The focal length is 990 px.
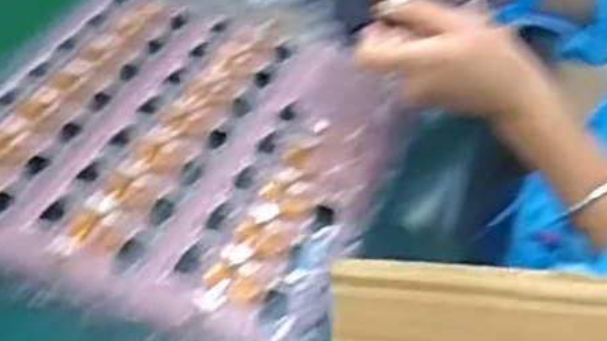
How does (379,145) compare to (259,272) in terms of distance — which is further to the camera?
(379,145)

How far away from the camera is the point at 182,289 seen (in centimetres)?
58.6

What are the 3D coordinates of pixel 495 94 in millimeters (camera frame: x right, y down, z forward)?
(125, -50, 667)

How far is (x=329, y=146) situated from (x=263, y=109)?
0.207ft

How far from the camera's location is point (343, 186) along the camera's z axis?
67.2 cm

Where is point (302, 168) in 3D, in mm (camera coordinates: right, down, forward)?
(-1, -1, 687)

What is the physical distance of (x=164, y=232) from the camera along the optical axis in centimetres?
61.9

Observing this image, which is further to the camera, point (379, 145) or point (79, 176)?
point (379, 145)

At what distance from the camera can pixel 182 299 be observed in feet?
1.903

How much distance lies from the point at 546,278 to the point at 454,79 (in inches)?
13.47

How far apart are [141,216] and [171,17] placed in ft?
0.821

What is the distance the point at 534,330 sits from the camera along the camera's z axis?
0.322m

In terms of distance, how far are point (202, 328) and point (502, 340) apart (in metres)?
0.266

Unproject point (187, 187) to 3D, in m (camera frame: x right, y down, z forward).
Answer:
(-0.077, 0.011, 0.654)

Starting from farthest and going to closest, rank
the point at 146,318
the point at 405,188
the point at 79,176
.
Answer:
the point at 405,188
the point at 79,176
the point at 146,318

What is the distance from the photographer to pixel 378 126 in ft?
2.439

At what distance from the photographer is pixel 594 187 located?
677mm

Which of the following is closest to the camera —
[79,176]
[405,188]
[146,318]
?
[146,318]

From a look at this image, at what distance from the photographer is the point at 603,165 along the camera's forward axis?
0.678 metres

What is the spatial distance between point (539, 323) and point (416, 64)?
13.91 inches

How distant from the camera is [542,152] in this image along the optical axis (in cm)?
68.5

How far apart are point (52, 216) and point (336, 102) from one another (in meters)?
0.253

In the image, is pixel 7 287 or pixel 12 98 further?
pixel 12 98
